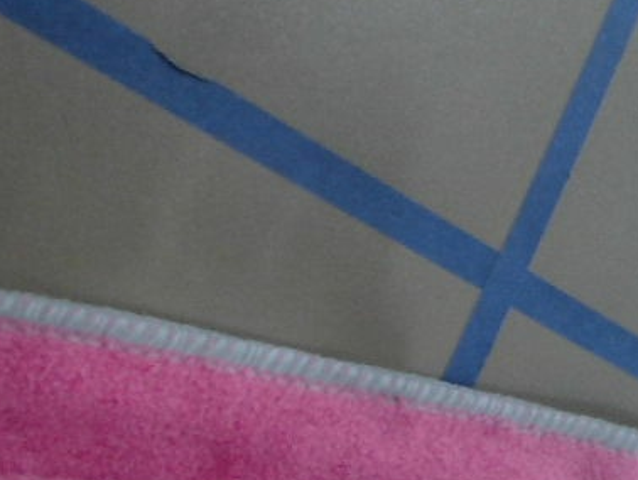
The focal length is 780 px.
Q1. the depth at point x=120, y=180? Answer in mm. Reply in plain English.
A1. Seen from the camera, point x=120, y=180 lies at a depth of 151 mm.

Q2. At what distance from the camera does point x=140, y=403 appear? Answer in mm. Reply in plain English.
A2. In this image, the depth of point x=140, y=403 is roughly 158 mm.

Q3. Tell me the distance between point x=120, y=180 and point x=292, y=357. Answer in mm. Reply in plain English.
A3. In the real scene, point x=120, y=180 and point x=292, y=357 are separated by 54 mm, point to point.

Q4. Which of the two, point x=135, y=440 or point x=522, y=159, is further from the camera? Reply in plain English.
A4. Between point x=135, y=440 and point x=522, y=159, the one lying at greater depth is point x=522, y=159.

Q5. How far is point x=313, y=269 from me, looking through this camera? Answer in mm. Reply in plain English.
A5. Measured from the camera, point x=313, y=269 is 173 mm away.

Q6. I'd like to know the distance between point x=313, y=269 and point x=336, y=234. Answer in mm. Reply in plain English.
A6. A straight line from point x=313, y=269 to point x=336, y=234 would be 9 mm long.

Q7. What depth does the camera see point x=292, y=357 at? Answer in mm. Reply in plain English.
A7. From the lens, point x=292, y=357 is about 172 mm away.

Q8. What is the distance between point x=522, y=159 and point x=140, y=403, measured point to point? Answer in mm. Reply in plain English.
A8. Point x=522, y=159 and point x=140, y=403 are 107 mm apart.

